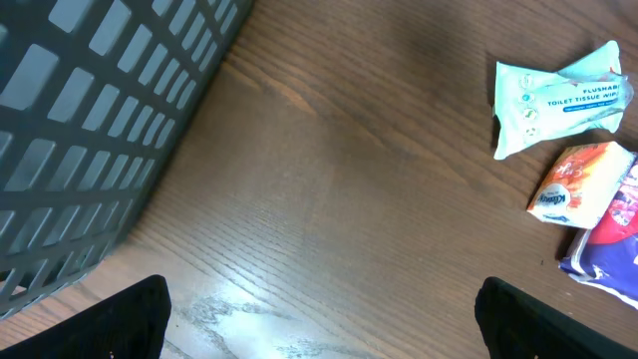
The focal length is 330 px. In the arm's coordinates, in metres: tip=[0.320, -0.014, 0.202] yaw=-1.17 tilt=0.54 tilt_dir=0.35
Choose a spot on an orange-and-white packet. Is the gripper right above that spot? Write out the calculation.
Orange-and-white packet: at (581, 183)
Where the gripper would land: (312, 235)
Error right in the picture ~ 0.223 m
Error up in the picture ~ 0.049 m
Picture right, in the arm's axes = (cos(yaw), sin(yaw)) = (cos(-1.17), sin(-1.17)) = (0.390, -0.921)
Picture up, in the arm's axes = (-sin(yaw), cos(yaw)) = (0.921, 0.390)
Move = error right * picture right + error up * picture up = 0.223 * (0.390, -0.921) + 0.049 * (0.921, 0.390) = (0.132, -0.186) m
New position = tip + move = (0.320, -0.014) + (0.132, -0.186) = (0.452, -0.200) m
Distance to move = sqrt(0.132**2 + (-0.186)**2) = 0.228 m
Lined up (within 0.02 m)? 0.228 >= 0.02, so no
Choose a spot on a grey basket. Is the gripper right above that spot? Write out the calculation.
Grey basket: at (110, 63)
Where the gripper would land: (312, 235)
Error right in the picture ~ -0.106 m
Error up in the picture ~ 0.097 m
Picture right, in the arm's axes = (cos(yaw), sin(yaw)) = (cos(-1.17), sin(-1.17)) = (0.390, -0.921)
Picture up, in the arm's axes = (-sin(yaw), cos(yaw)) = (0.921, 0.390)
Move = error right * picture right + error up * picture up = -0.106 * (0.390, -0.921) + 0.097 * (0.921, 0.390) = (0.048, 0.135) m
New position = tip + move = (0.320, -0.014) + (0.048, 0.135) = (0.368, 0.121) m
Distance to move = sqrt(0.048**2 + 0.135**2) = 0.143 m
Lined up (within 0.02 m)? 0.143 >= 0.02, so no
